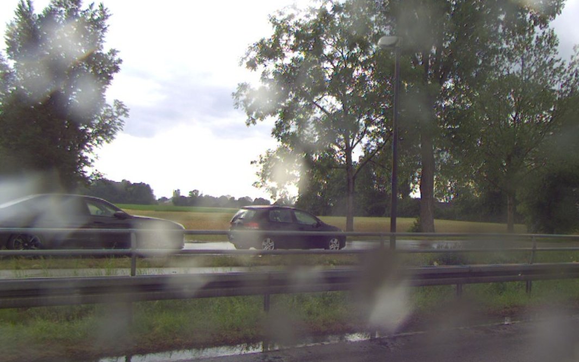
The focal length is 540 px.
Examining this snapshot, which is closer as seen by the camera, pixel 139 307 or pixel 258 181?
pixel 139 307

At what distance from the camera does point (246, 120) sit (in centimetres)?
2740

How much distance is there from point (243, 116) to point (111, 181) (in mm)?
9406

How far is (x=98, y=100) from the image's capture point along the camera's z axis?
30444 millimetres

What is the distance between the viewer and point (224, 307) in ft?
26.7

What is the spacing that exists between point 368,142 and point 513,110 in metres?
14.6

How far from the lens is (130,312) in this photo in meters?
7.24

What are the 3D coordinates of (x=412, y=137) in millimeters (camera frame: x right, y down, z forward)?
(7408, -2460, 32280)

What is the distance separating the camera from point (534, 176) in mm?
37172

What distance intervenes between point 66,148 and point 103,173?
254cm

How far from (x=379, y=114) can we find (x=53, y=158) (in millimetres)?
18210

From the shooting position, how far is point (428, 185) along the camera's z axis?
32.7 metres

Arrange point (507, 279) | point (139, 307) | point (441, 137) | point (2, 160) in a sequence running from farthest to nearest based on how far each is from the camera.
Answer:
1. point (2, 160)
2. point (441, 137)
3. point (507, 279)
4. point (139, 307)

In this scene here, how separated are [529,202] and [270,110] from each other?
24.4 m

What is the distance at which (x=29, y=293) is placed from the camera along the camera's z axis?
603cm

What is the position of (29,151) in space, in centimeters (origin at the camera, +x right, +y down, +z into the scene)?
(-1364, -147, 2865)

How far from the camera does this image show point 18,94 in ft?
94.9

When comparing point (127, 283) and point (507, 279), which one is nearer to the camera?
point (127, 283)

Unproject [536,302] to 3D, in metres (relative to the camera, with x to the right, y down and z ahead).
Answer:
(4.50, 2.13, 9.54)

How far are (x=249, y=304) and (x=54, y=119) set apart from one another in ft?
82.4

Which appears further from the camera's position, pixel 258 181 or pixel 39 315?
pixel 258 181

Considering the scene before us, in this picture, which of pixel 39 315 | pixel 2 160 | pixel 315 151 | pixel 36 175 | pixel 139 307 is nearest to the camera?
pixel 39 315

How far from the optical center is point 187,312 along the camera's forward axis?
25.7ft
